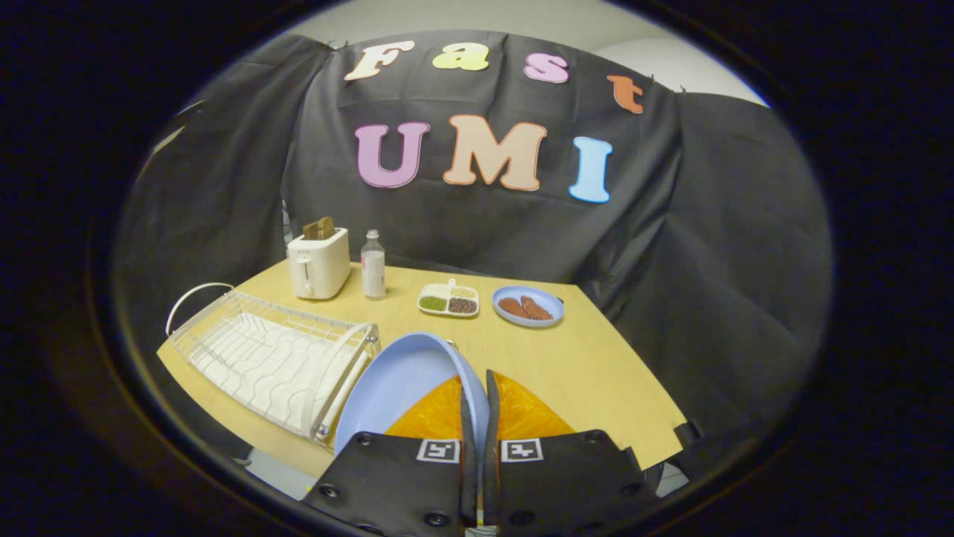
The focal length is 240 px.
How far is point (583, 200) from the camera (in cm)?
79.6
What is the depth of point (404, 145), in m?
0.722
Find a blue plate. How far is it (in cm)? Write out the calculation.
Pixel: (511, 291)
Opposite edges: (492, 297), (563, 315)
Size in the image = √((563 − 492)² + (315 − 297)²) = 73 px
Actual size ≈ 19.6 cm
Depth = focal length × actual size ÷ size in the image = 240 × 19.6 ÷ 73 = 64.4 cm
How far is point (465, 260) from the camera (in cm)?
88.9
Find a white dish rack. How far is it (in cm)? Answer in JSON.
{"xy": [283, 356], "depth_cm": 31.4}
